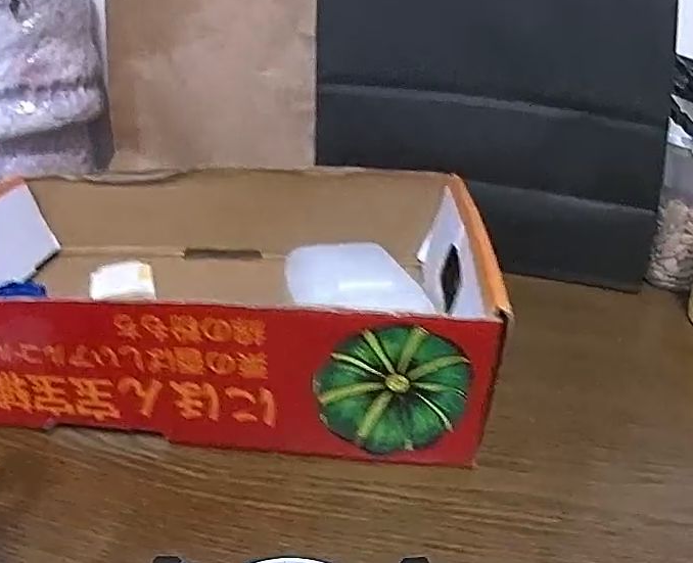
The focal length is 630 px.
What's farther from the viewpoint: pixel x=30, y=374 or pixel x=266, y=284? Reply in plain English.
Answer: Between pixel x=266, y=284 and pixel x=30, y=374, the one that lies farther from the camera is pixel x=266, y=284.
Estimate the camera's range to pixel x=518, y=490. Reply in plain English.
Answer: From where the picture was taken, pixel x=518, y=490 is about 235 millimetres away.
Tell me how far into the scene pixel x=467, y=553 sits, measured from the camera. Reply in plain English.
Answer: The scene depth at pixel x=467, y=553 is 204 millimetres.
